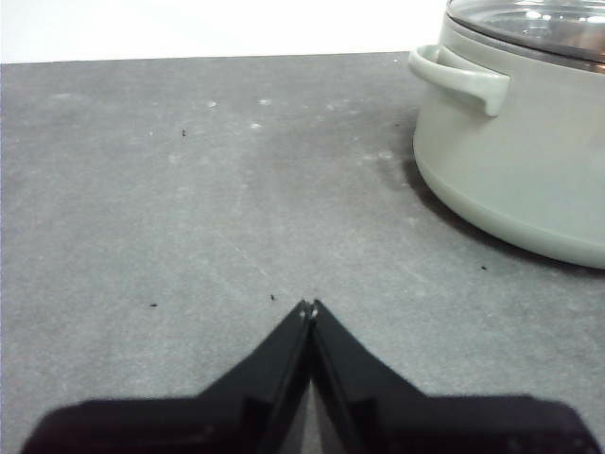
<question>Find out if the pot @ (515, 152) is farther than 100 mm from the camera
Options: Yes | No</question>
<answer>Yes</answer>
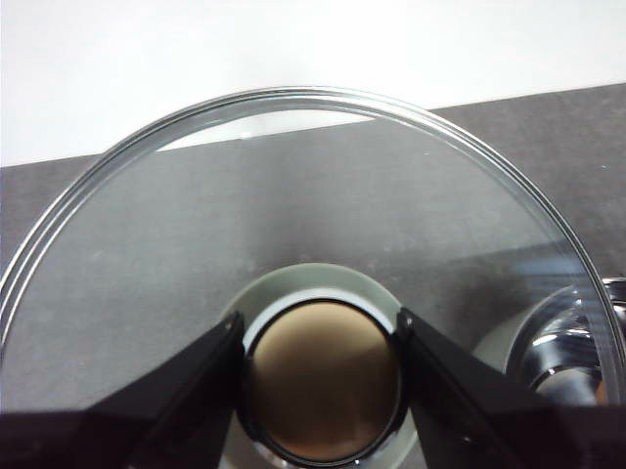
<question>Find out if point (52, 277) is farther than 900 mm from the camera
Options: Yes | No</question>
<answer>No</answer>
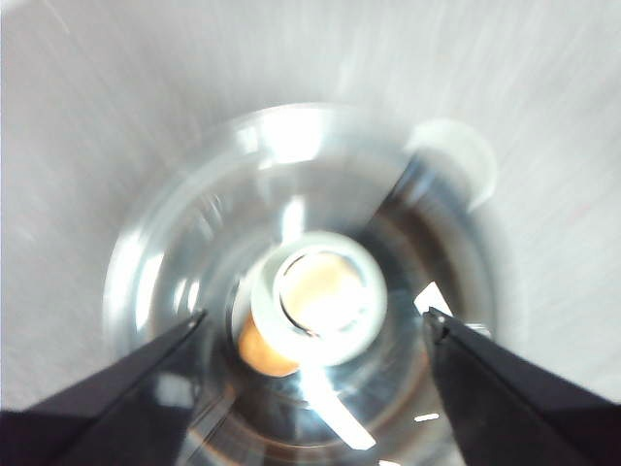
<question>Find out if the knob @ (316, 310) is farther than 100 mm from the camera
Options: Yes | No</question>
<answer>Yes</answer>
